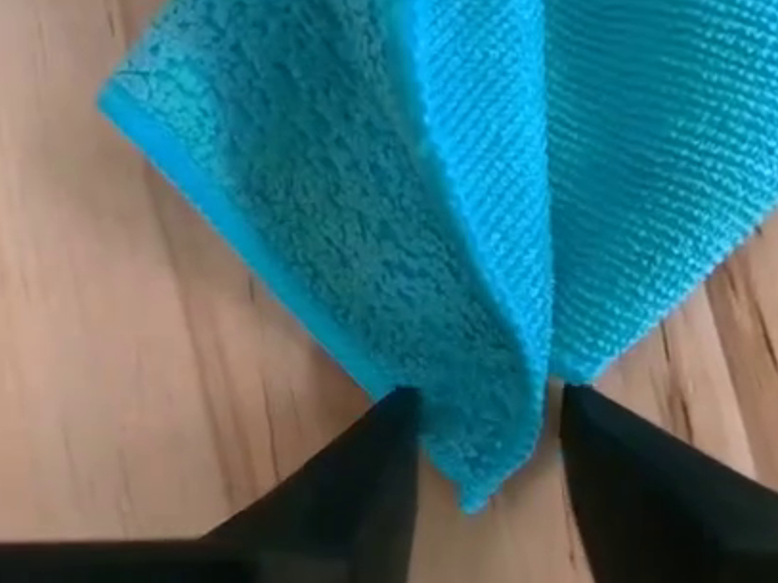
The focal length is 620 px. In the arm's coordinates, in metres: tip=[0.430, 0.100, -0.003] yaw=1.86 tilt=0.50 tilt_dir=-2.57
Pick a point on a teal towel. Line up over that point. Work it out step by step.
Teal towel: pixel (484, 142)
Where the gripper would land: (500, 413)
Gap right in the picture: about -0.001 m
Gap up in the picture: about 0.042 m
Picture right, in the arm's axes = (cos(yaw), sin(yaw)) = (cos(1.86), sin(1.86)) = (-0.285, 0.958)
Picture up, in the arm's axes = (-sin(yaw), cos(yaw)) = (-0.958, -0.285)
Move = gap right * picture right + gap up * picture up = -0.001 * (-0.285, 0.958) + 0.042 * (-0.958, -0.285) = (-0.040, -0.013) m
Goal = tip + move = (0.430, 0.100) + (-0.040, -0.013) = (0.390, 0.087) m
Length of the move = sqrt((-0.040)^2 + (-0.013)^2) = 0.042 m
Lined up before the move (within 0.02 m)? 0.042 >= 0.02, so no
